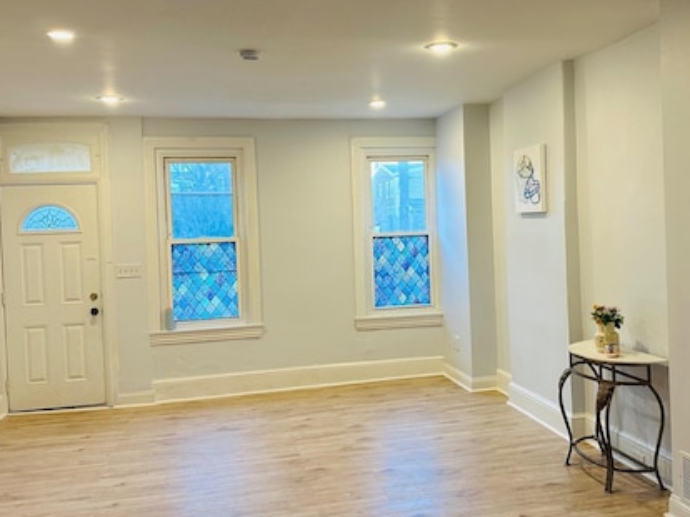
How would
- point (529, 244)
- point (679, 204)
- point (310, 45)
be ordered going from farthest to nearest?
point (529, 244) → point (310, 45) → point (679, 204)

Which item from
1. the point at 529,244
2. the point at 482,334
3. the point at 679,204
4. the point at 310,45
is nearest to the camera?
the point at 679,204

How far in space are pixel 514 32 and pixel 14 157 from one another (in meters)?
4.35

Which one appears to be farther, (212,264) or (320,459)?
(212,264)

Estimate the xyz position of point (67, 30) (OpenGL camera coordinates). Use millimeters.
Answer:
(-1340, 1110, -3531)

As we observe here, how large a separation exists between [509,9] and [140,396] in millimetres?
4559

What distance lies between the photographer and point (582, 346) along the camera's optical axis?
4.03 meters

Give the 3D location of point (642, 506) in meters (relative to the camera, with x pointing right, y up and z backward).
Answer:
(1.50, -1.25, -3.45)

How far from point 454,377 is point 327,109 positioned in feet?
8.75

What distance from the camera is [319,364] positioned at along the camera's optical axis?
6539 millimetres

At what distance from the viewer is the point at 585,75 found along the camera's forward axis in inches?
167

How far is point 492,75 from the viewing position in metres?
4.76

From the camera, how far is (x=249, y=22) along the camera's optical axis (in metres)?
3.40

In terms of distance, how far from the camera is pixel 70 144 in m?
6.10

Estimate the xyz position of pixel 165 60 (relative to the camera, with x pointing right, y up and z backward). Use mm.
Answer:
(-1031, 1150, -4162)

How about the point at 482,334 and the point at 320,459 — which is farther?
the point at 482,334

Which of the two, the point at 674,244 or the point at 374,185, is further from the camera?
the point at 374,185

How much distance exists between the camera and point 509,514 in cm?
346

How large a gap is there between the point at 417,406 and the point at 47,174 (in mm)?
3596

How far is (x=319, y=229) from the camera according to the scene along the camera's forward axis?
6.50 metres

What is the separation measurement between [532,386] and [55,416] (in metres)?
3.84

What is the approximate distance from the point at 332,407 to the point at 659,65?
3.57m

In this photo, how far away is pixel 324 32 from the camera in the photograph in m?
3.58
